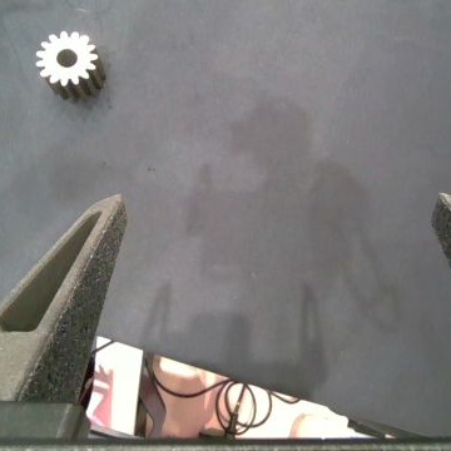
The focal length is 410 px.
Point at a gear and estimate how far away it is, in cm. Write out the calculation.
Pixel: (70, 63)
Endpoints: (48, 84), (94, 47)
Span in pixels = sqrt((94 - 48)**2 + (84 - 47)**2) = 59 px
Actual span ~ 4.2 cm
Depth = focal length * actual span / span in pixels = 410 * 4.2 / 59 = 29.2 cm
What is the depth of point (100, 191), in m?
0.296
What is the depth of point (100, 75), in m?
0.300
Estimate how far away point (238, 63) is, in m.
0.321
